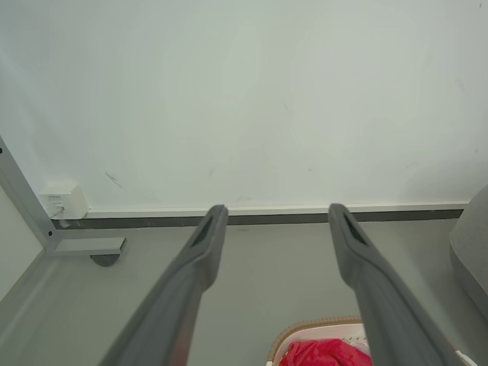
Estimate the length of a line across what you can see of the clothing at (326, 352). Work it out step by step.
True size ≈ 12.7 cm
Edges: (287, 352), (362, 352)
Size in pixels = 362 - 287 = 75 px
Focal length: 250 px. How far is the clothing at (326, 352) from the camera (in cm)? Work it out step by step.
Depth = focal length · true size / size in pixels = 250 · 12.7 / 75 = 42.3 cm
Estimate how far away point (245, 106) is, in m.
0.61
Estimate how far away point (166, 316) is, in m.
0.06
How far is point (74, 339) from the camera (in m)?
0.52
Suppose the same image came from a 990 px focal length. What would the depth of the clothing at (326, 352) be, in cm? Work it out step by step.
Depth = focal length · true size / size in pixels = 990 · 12.7 / 75 = 167.6 cm
